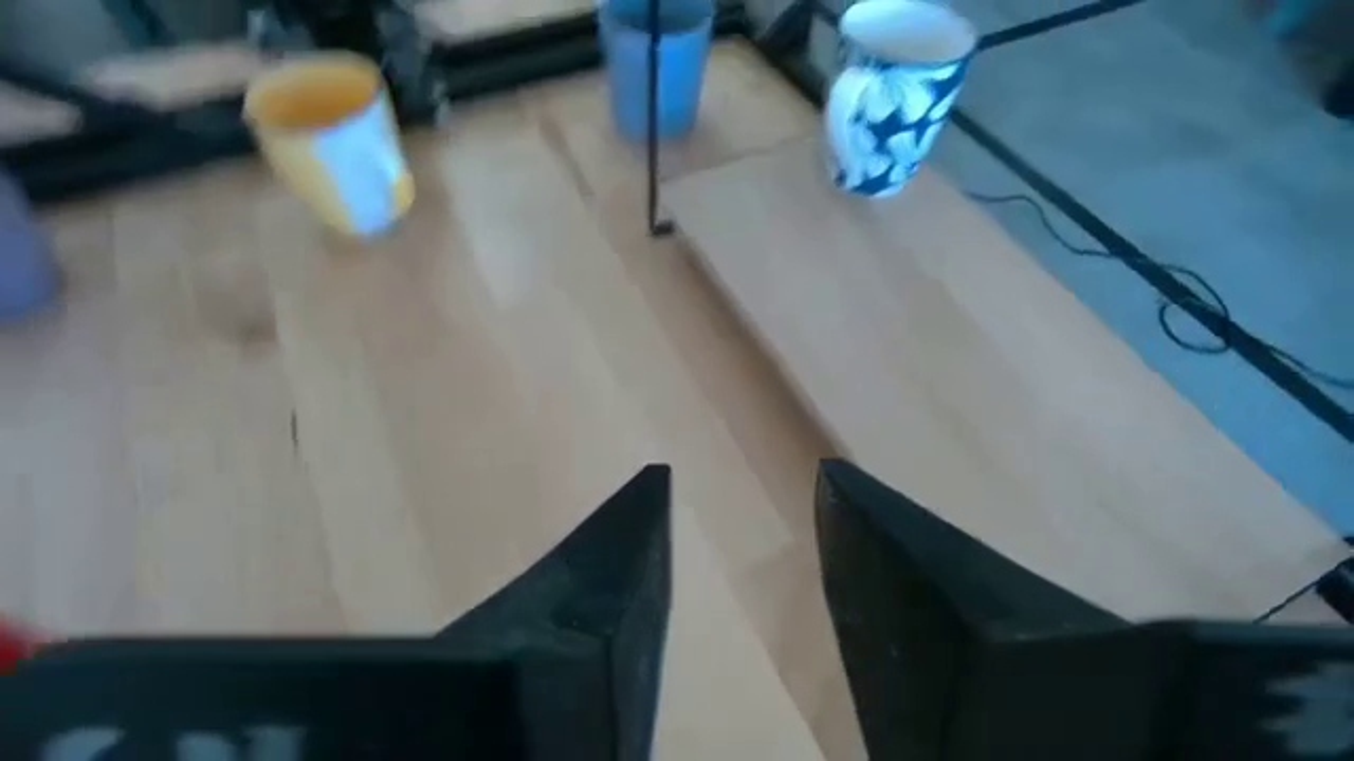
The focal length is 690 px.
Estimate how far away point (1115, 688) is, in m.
0.046
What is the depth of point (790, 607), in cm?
36.7
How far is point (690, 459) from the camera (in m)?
0.416
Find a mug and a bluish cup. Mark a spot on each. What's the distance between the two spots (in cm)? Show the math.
Mug: at (318, 104), depth ≈ 46.6 cm
Bluish cup: at (631, 77), depth ≈ 53.8 cm
Offset in the image plane ≈ 21.4 cm
Depth offset = 53.8 - 46.6 = 7.2 cm
Distance = √(offset in the image plane² + depth offset²) = √(21.4² + 7.2²) = 22.6 cm
